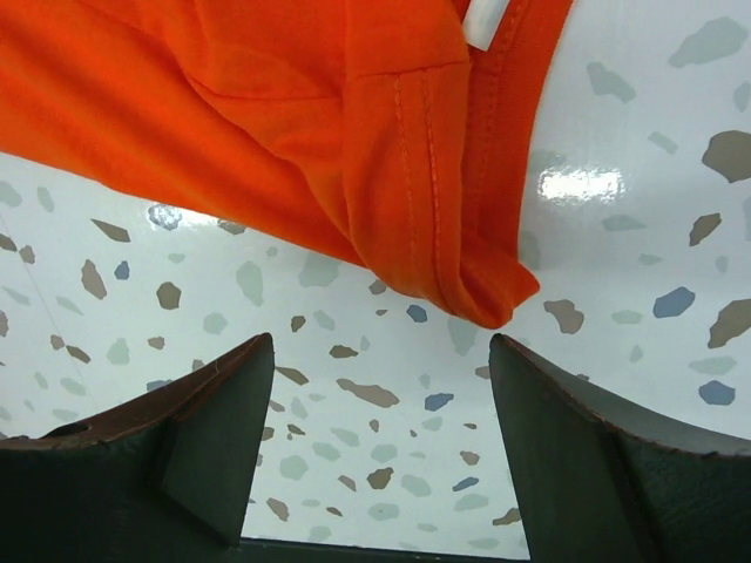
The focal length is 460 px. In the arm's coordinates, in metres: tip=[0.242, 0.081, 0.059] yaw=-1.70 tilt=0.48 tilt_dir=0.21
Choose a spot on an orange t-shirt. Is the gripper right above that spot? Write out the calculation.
Orange t-shirt: at (343, 128)
Going straight down, the gripper lands at: (402, 281)
Error right in the image ≈ -0.016 m
Error up in the image ≈ 0.063 m
Image right, in the arm's axes = (cos(yaw), sin(yaw)) = (cos(-1.70), sin(-1.70)) = (-0.129, -0.992)
Image up, in the arm's axes = (-sin(yaw), cos(yaw)) = (0.992, -0.129)
Move = error right × image right + error up × image up = -0.016 × (-0.129, -0.992) + 0.063 × (0.992, -0.129) = (0.065, 0.008) m
Goal = tip + move = (0.242, 0.081) + (0.065, 0.008) = (0.307, 0.089) m
Distance to move = √(0.065² + 0.008²) = 0.065 m
Lined up (within 0.02 m)? 0.065 ≥ 0.02, so no
